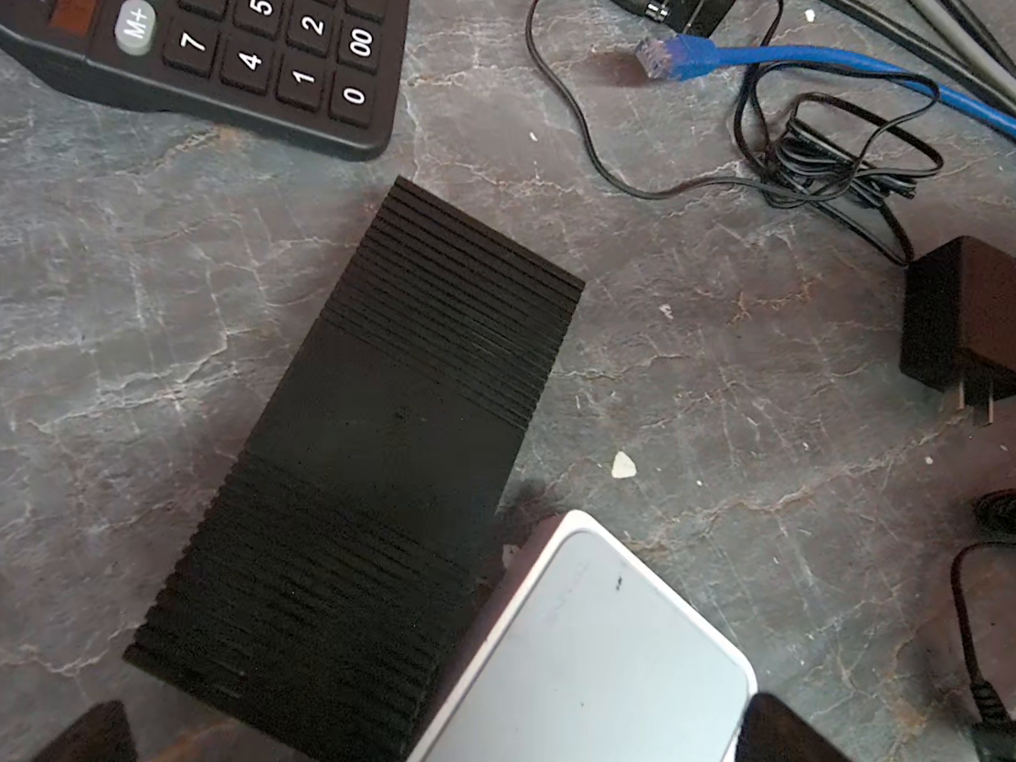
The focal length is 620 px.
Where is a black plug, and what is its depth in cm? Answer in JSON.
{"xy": [967, 284], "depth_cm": 22.9}
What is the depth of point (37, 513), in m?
0.164
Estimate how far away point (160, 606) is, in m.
0.139
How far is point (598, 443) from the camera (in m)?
0.205
